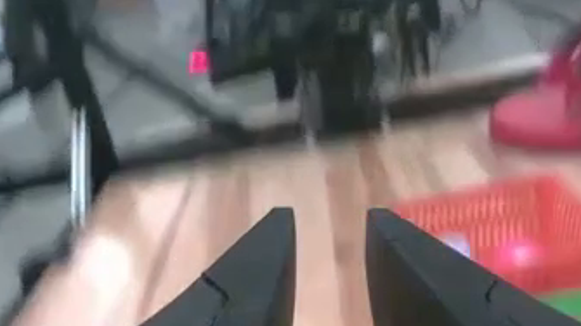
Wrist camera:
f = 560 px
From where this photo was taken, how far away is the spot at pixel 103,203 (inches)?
Maybe 30.7 inches.

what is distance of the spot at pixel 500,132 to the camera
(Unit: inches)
Around 27.0 inches.

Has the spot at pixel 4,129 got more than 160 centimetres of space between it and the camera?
No

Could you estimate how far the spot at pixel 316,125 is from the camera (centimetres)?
I'd estimate 82.0 centimetres.

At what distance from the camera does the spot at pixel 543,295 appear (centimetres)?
I'd say 41.2 centimetres.

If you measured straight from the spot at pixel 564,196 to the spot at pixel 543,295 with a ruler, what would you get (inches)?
The distance is about 3.9 inches.

